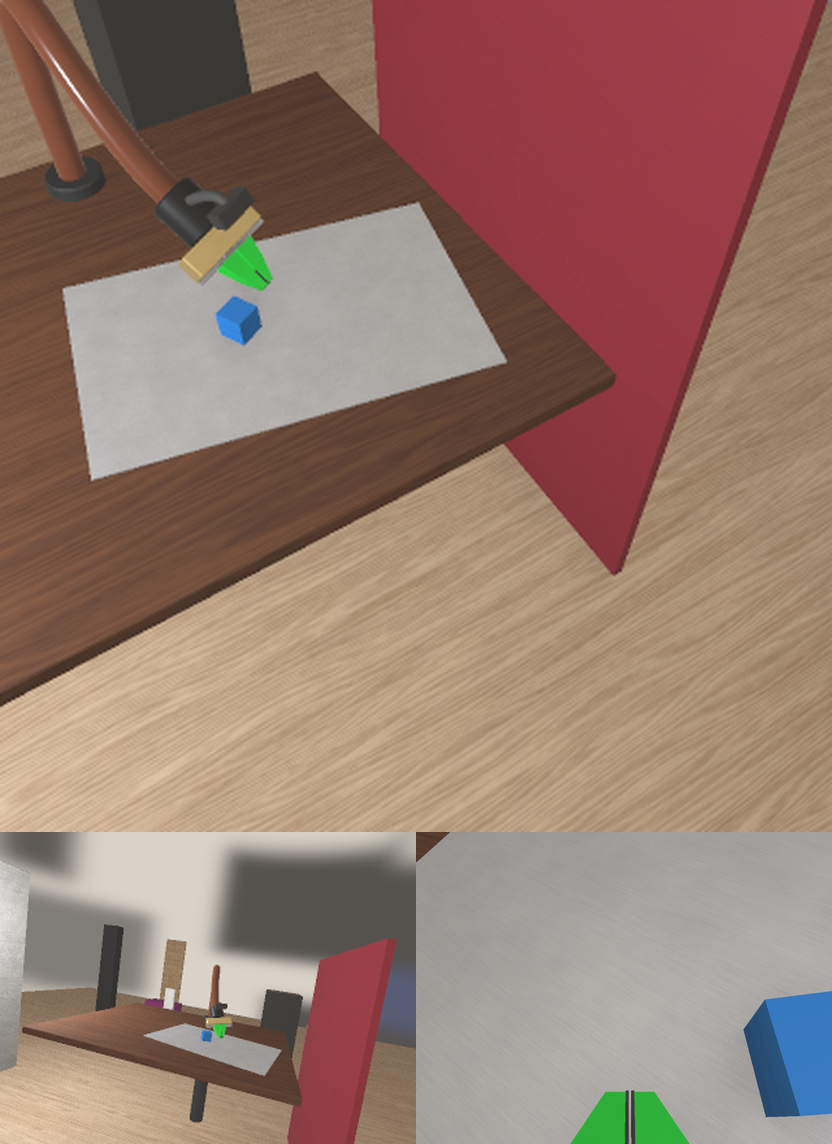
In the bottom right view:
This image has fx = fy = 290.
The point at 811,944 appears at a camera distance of 0.155 metres.
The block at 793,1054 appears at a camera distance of 0.098 metres.
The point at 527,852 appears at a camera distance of 0.227 metres.
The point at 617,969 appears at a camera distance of 0.169 metres.
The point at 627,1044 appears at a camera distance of 0.150 metres.
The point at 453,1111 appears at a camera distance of 0.151 metres.
